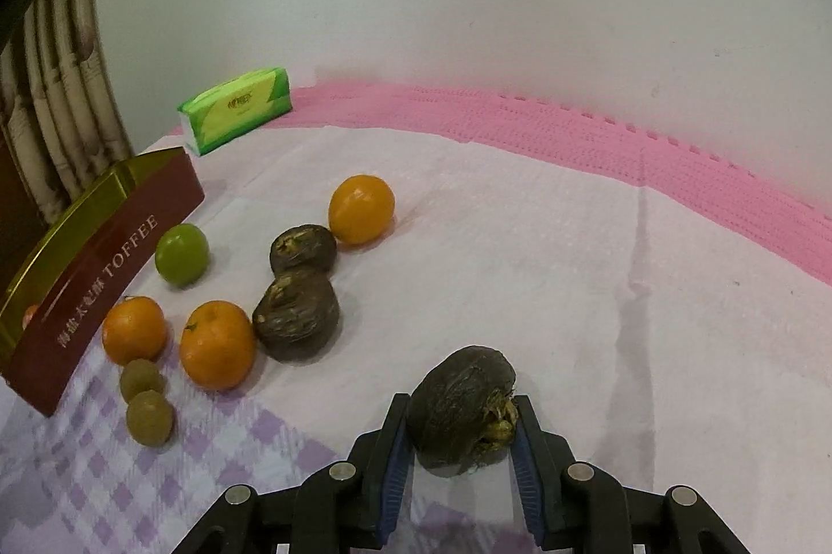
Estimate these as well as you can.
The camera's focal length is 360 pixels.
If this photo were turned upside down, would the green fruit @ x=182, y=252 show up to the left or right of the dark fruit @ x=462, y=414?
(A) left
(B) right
B
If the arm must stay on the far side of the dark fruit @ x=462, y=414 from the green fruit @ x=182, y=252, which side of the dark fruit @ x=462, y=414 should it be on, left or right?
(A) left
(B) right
B
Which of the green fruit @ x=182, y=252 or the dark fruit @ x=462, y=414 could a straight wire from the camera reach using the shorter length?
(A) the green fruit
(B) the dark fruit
B
